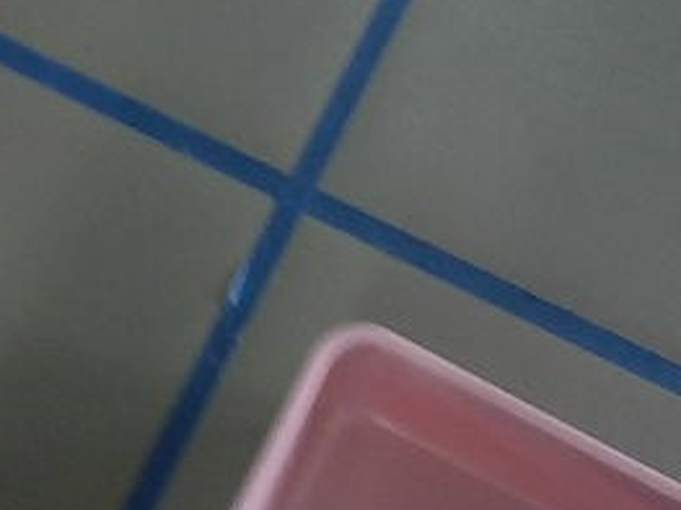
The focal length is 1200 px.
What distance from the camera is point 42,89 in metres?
0.43

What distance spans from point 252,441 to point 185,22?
0.494 ft

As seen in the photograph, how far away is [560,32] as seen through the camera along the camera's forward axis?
436 millimetres

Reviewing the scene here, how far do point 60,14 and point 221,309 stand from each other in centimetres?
12.0

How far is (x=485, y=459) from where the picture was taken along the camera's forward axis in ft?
1.27

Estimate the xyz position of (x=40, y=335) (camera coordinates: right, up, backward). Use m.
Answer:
(-0.101, -0.027, -0.407)

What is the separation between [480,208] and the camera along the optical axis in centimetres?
42.1

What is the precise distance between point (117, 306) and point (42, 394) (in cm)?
3.8

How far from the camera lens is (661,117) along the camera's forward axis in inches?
16.92

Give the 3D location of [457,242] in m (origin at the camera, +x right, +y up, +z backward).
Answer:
(0.041, 0.004, -0.418)

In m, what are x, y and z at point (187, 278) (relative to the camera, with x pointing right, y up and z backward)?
(-0.052, -0.008, -0.413)

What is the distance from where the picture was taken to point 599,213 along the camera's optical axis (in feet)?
1.38

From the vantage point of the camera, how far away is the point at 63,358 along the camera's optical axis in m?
0.41

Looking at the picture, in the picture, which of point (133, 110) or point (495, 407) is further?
point (133, 110)

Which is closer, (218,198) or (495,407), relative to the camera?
(495,407)

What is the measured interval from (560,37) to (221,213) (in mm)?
138

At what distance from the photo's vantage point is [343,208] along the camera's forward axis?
419 millimetres

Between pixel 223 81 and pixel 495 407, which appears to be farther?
pixel 223 81

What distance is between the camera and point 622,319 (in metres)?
0.41

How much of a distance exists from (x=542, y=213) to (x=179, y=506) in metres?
0.16
